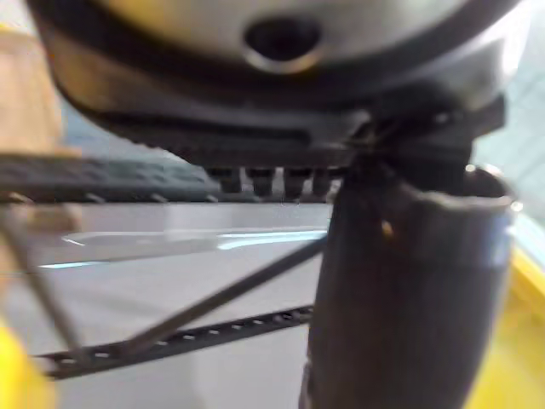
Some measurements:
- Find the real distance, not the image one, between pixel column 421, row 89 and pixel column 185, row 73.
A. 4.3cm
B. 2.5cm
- A
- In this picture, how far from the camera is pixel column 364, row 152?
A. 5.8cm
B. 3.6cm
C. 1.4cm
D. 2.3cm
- A
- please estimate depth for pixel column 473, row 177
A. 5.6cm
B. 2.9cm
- A
